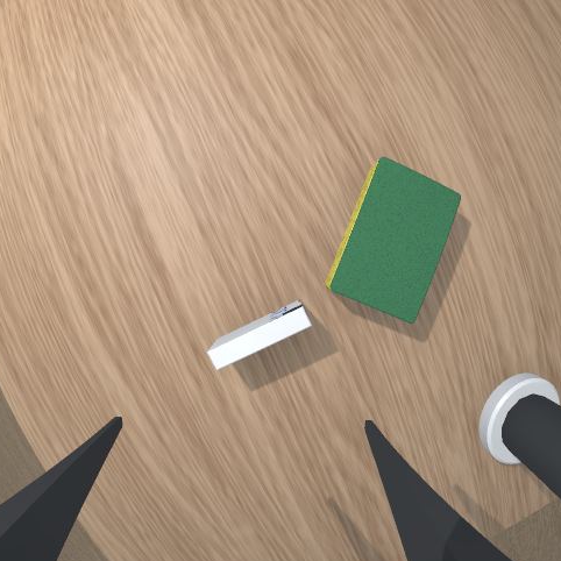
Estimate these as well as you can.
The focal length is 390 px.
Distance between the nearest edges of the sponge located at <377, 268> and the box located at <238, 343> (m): 0.023
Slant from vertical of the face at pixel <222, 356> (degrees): 90
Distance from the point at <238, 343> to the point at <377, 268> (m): 0.112
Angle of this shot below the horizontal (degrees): 87
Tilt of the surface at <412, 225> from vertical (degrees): 90
